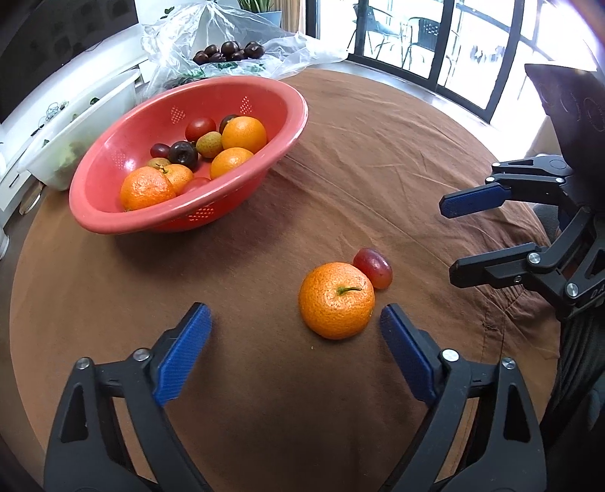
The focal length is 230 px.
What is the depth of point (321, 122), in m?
0.230
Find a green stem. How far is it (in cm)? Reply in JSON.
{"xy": [342, 291], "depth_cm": 10.3}
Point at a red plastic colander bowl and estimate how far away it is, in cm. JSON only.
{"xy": [114, 223], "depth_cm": 9.0}
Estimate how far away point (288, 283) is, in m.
0.135
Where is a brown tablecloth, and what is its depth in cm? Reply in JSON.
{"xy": [397, 159], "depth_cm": 19.7}
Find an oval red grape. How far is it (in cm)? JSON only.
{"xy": [373, 268], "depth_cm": 12.4}
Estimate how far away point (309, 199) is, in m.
0.169
